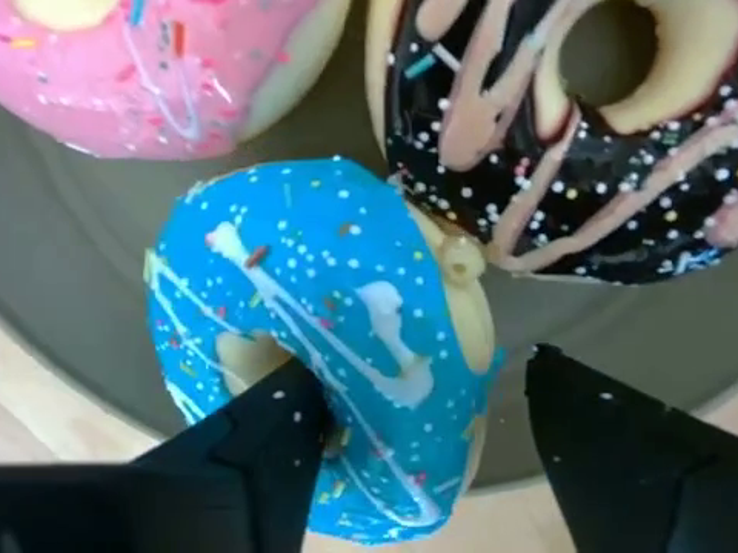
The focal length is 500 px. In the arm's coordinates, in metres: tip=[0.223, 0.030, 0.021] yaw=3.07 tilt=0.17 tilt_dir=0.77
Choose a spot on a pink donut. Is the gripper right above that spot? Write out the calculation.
Pink donut: pixel (131, 62)
Spot straight below the gripper: (427, 362)
Offset right in the image ≈ -0.050 m
Offset up in the image ≈ 0.061 m
Image right, in the arm's axes = (cos(yaw), sin(yaw)) = (cos(3.07), sin(3.07)) = (-0.997, 0.072)
Image up, in the arm's axes = (-sin(yaw), cos(yaw)) = (-0.072, -0.997)
Move = offset right × image right + offset up × image up = -0.050 × (-0.997, 0.072) + 0.061 × (-0.072, -0.997) = (0.045, -0.064) m
New position = tip + move = (0.223, 0.030) + (0.045, -0.064) = (0.268, -0.034) m
Length of the move = √(0.045² + (-0.064)²) = 0.078 m
Lined up (within 0.02 m)? 0.078 ≥ 0.02, so no
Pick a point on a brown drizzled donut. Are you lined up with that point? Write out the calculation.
Brown drizzled donut: pixel (608, 139)
Spot straight below the gripper: (427, 362)
Offset right in the image ≈ 0.029 m
Offset up in the image ≈ 0.049 m
Image right, in the arm's axes = (cos(yaw), sin(yaw)) = (cos(3.07), sin(3.07)) = (-0.997, 0.072)
Image up, in the arm's axes = (-sin(yaw), cos(yaw)) = (-0.072, -0.997)
Move = offset right × image right + offset up × image up = 0.029 × (-0.997, 0.072) + 0.049 × (-0.072, -0.997) = (-0.032, -0.047) m
New position = tip + move = (0.223, 0.030) + (-0.032, -0.047) = (0.191, -0.017) m
Length of the move = √((-0.032)² + (-0.047)²) = 0.057 m
Lined up (within 0.02 m)? 0.057 ≥ 0.02, so no
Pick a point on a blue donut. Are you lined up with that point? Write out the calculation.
Blue donut: pixel (317, 332)
Spot straight below the gripper: (427, 362)
Offset right in the image ≈ -0.020 m
Offset up in the image ≈ 0.018 m
Image right, in the arm's axes = (cos(yaw), sin(yaw)) = (cos(3.07), sin(3.07)) = (-0.997, 0.072)
Image up, in the arm's axes = (-sin(yaw), cos(yaw)) = (-0.072, -0.997)
Move = offset right × image right + offset up × image up = -0.020 × (-0.997, 0.072) + 0.018 × (-0.072, -0.997) = (0.019, -0.019) m
New position = tip + move = (0.223, 0.030) + (0.019, -0.019) = (0.242, 0.011) m
Length of the move = √(0.019² + (-0.019)²) = 0.027 m
Lined up (within 0.02 m)? 0.027 ≥ 0.02, so no
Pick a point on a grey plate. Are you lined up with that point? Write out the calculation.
Grey plate: pixel (22, 307)
Spot straight below the gripper: (427, 362)
Offset right in the image ≈ -0.101 m
Offset up in the image ≈ 0.003 m
Image right, in the arm's axes = (cos(yaw), sin(yaw)) = (cos(3.07), sin(3.07)) = (-0.997, 0.072)
Image up, in the arm's axes = (-sin(yaw), cos(yaw)) = (-0.072, -0.997)
Move = offset right × image right + offset up × image up = -0.101 × (-0.997, 0.072) + 0.003 × (-0.072, -0.997) = (0.100, -0.010) m
New position = tip + move = (0.223, 0.030) + (0.100, -0.010) = (0.323, 0.020) m
Length of the move = √(0.100² + (-0.010)²) = 0.100 m
Lined up (within 0.02 m)? 0.100 ≥ 0.02, so no
